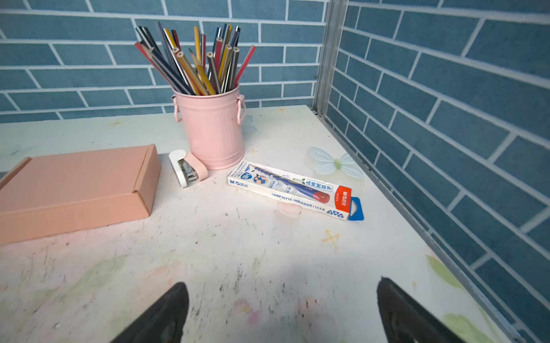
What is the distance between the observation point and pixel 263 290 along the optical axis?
0.661ft

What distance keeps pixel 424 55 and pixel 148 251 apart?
445mm

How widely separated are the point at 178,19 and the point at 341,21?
1.176 ft

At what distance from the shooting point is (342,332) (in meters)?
0.180

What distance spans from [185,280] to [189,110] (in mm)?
201

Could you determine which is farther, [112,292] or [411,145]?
[411,145]

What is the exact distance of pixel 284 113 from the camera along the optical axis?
50.7 centimetres

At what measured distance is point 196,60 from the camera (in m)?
0.215

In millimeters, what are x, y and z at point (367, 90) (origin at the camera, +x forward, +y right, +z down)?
(410, 185, -176)

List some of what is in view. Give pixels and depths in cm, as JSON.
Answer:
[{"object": "orange box", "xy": [74, 183], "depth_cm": 23.6}]

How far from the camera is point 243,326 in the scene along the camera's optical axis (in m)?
0.178

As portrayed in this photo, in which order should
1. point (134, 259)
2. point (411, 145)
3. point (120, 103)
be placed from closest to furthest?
1. point (134, 259)
2. point (411, 145)
3. point (120, 103)

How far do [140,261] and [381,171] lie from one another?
1.392 feet

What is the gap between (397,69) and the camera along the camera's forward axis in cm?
33.2

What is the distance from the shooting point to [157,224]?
249mm

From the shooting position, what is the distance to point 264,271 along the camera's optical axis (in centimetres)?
21.5

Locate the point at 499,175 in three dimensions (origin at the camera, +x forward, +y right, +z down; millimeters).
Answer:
(222, 252, -5)
